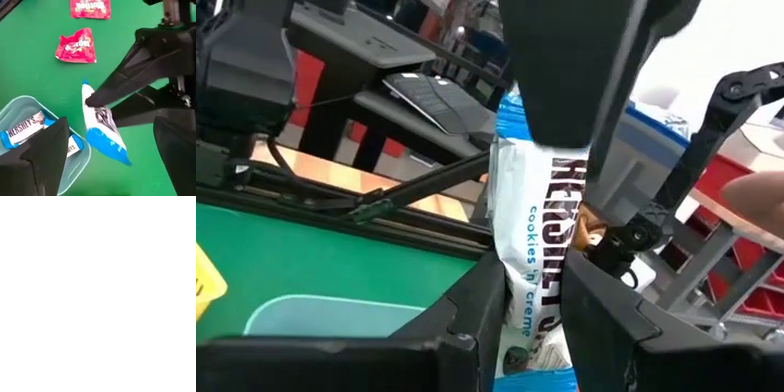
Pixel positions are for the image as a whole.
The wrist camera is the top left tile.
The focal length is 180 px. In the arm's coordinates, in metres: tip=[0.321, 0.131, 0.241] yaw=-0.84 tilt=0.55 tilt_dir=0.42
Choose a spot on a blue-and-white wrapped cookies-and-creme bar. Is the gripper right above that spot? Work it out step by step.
Blue-and-white wrapped cookies-and-creme bar: pixel (104, 124)
Where the gripper would land: (110, 128)
Gap right in the image ~ -0.004 m
Gap up in the image ~ 0.002 m
Image right, in the arm's axes = (cos(yaw), sin(yaw)) = (cos(-0.84), sin(-0.84)) = (0.667, -0.745)
Image up, in the arm's axes = (-sin(yaw), cos(yaw)) = (0.745, 0.667)
Move = gap right * image right + gap up * image up = -0.004 * (0.667, -0.745) + 0.002 * (0.745, 0.667) = (-0.001, 0.004) m
New position = tip + move = (0.321, 0.131) + (-0.001, 0.004) = (0.320, 0.135) m
Length of the move = sqrt((-0.001)**2 + 0.004**2) = 0.004 m
Lined up (within 0.02 m)? 0.004 < 0.02, so yes
